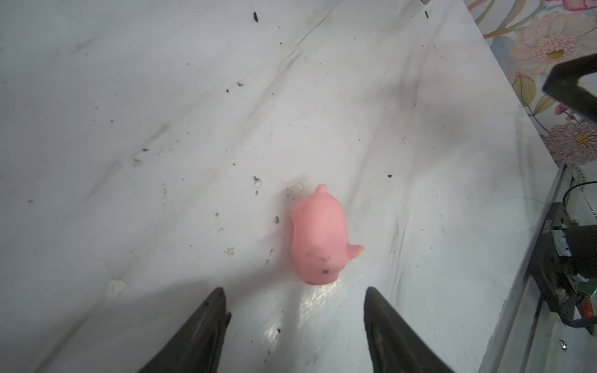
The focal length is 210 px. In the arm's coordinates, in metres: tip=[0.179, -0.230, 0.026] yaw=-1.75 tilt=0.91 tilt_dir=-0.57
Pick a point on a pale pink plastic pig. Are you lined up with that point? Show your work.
Pale pink plastic pig: pixel (322, 250)
Going straight down, the gripper lands at: (276, 296)
Error right in the picture ~ 0.014 m
Error up in the picture ~ 0.021 m
Picture right, in the arm's axes = (cos(yaw), sin(yaw)) = (cos(-1.75), sin(-1.75)) = (-0.178, -0.984)
Picture up, in the arm's axes = (-sin(yaw), cos(yaw)) = (0.984, -0.178)
Move = error right * picture right + error up * picture up = 0.014 * (-0.178, -0.984) + 0.021 * (0.984, -0.178) = (0.018, -0.018) m
New position = tip + move = (0.179, -0.230) + (0.018, -0.018) = (0.197, -0.248) m
Length of the move = sqrt(0.018**2 + (-0.018)**2) = 0.025 m
Lined up (within 0.02 m)? 0.025 >= 0.02, so no
